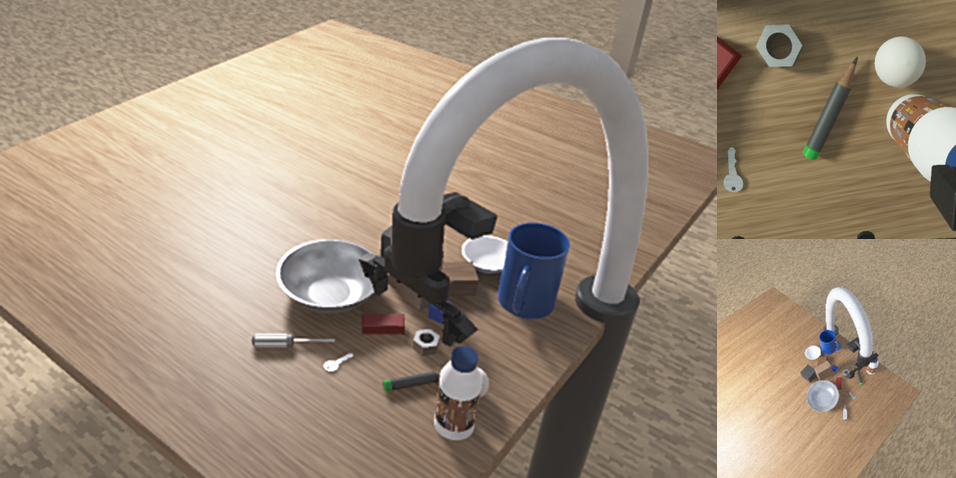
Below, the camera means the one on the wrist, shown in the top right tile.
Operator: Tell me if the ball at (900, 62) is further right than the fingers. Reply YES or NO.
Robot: YES.
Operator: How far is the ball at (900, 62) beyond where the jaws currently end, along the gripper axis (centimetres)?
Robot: 8.7 centimetres.
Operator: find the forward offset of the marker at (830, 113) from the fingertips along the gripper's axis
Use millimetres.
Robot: 110 millimetres.
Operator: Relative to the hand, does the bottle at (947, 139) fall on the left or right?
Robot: Right.
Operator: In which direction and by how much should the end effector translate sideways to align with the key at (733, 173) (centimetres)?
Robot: Left 8.7 centimetres.
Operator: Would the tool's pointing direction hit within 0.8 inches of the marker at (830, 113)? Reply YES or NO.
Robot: YES.
